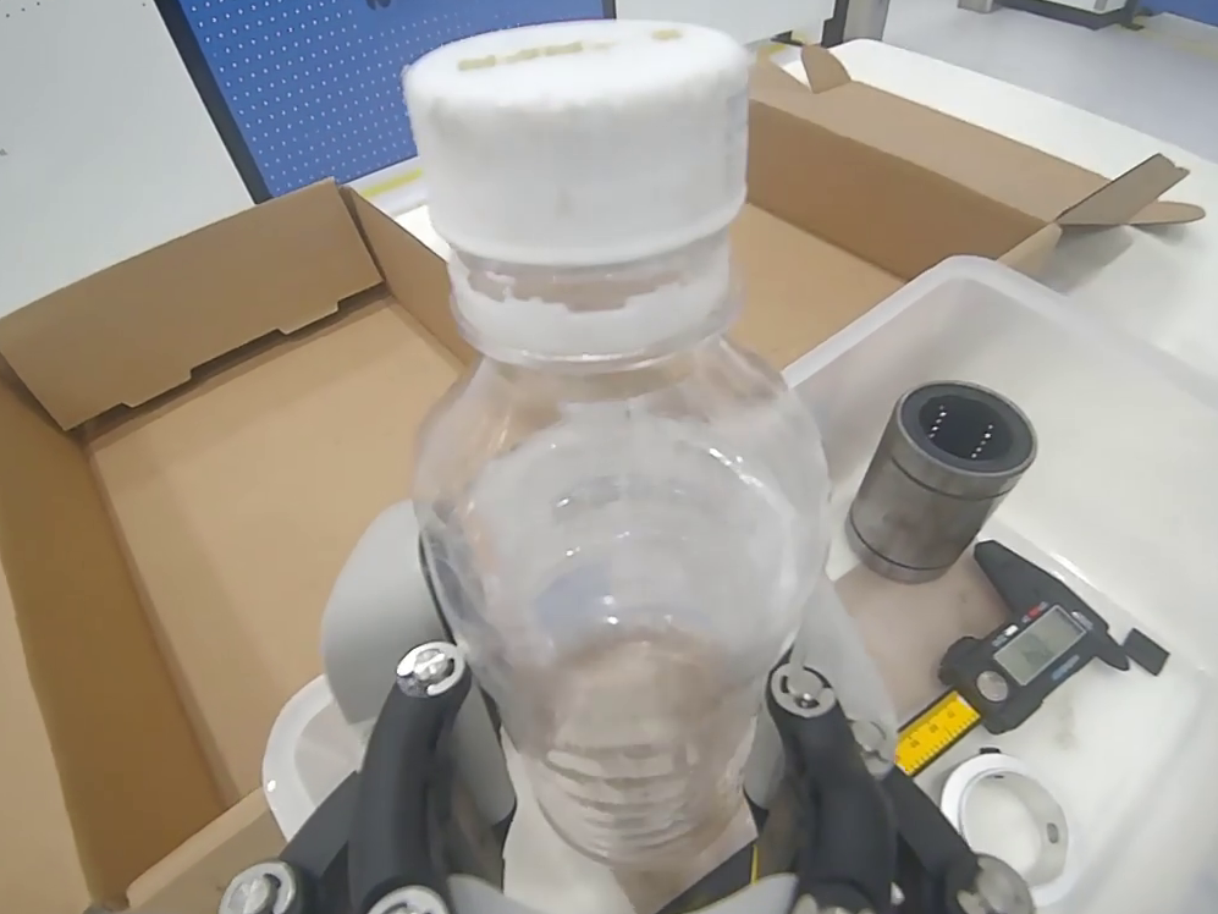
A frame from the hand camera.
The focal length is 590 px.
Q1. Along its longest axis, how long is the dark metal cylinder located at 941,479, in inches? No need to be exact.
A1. approx. 3 inches

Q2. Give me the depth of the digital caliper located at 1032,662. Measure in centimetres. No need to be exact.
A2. approx. 22 centimetres

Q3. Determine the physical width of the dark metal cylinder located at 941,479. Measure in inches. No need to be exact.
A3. approx. 2 inches

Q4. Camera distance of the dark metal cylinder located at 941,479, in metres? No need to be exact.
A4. approx. 0.20 metres

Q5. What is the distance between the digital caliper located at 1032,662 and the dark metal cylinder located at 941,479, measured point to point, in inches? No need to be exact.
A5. approx. 3 inches

